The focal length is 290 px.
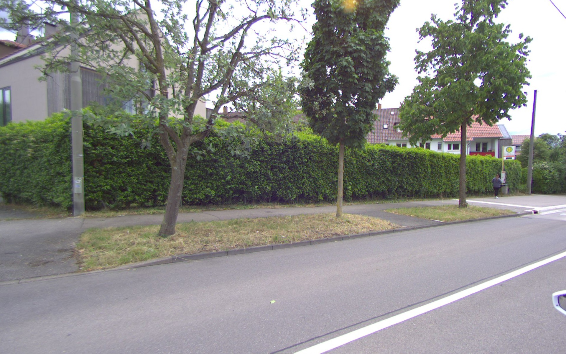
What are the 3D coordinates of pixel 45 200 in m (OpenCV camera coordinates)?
(-7.84, 0.66, 9.50)

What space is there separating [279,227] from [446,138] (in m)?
37.2

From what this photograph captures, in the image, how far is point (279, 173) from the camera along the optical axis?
12.0m

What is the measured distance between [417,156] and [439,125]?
488 centimetres

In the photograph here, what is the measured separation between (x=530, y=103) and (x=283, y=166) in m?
27.3

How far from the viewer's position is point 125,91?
5.34 meters

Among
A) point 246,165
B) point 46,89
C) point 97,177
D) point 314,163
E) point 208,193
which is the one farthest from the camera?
point 46,89

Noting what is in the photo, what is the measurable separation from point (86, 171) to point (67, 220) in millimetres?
1790

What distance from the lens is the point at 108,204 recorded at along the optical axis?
8.71 metres

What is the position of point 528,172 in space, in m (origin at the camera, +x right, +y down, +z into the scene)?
(24.66, -0.69, 29.46)

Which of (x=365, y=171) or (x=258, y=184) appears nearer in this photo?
(x=258, y=184)

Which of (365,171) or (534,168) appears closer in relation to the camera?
(365,171)

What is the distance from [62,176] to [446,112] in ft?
47.2

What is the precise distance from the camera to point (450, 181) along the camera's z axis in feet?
64.3

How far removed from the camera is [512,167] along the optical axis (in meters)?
25.6

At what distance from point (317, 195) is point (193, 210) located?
5816 millimetres

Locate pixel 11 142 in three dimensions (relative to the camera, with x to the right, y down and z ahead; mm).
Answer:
(-8994, -1159, 9557)

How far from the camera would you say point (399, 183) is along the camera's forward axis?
16.8 m

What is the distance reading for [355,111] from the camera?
7.95m

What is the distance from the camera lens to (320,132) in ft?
27.3

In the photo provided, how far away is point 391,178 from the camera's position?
53.2ft

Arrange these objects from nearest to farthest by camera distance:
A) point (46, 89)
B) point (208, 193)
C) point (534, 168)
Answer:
point (208, 193)
point (46, 89)
point (534, 168)

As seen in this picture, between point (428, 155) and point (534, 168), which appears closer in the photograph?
point (428, 155)
